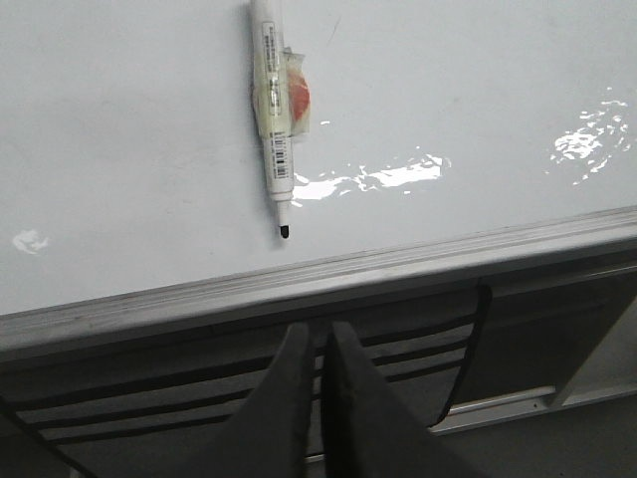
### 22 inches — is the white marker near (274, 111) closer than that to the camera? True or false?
True.

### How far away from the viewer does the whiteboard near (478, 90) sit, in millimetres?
That's 283 millimetres.

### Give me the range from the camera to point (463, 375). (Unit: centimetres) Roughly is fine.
Roughly 51 centimetres from the viewpoint.

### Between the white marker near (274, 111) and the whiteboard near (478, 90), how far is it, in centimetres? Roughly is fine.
About 12 centimetres, straight-line.

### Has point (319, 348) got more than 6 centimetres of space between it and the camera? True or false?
True.

